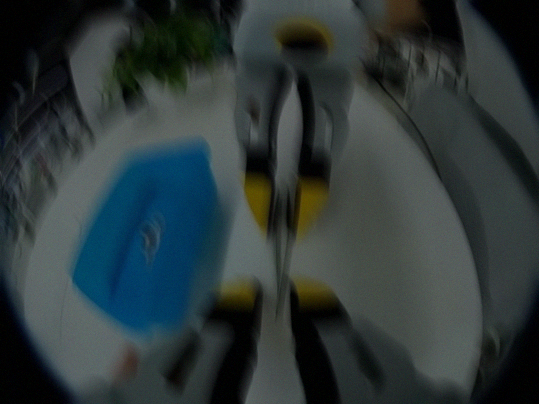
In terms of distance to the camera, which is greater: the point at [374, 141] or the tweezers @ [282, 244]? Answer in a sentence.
That would be the point at [374, 141].
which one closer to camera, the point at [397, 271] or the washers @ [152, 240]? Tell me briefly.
the point at [397, 271]
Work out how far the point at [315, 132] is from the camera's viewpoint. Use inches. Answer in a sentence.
It's about 4.4 in away.
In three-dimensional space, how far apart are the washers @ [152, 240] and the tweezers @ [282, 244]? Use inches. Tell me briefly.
Close to 5.1 in.
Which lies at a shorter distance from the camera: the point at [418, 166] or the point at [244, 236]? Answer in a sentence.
The point at [244, 236] is closer to the camera.
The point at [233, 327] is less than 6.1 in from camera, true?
yes
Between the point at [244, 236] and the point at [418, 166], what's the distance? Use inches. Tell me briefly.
Roughly 10.6 in.
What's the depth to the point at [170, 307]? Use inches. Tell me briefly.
3.7 in from the camera.
